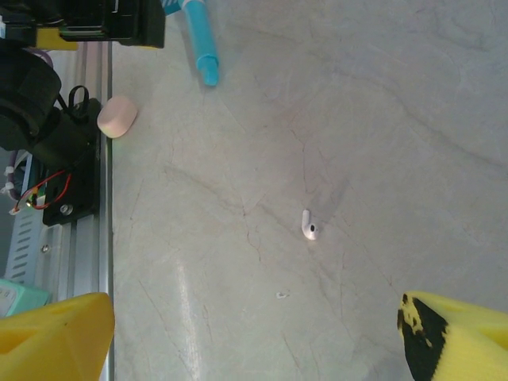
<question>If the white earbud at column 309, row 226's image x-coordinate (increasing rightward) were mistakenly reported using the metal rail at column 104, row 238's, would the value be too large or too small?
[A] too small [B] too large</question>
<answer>A</answer>
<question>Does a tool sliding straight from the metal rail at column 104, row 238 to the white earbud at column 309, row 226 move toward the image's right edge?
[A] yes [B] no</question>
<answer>A</answer>
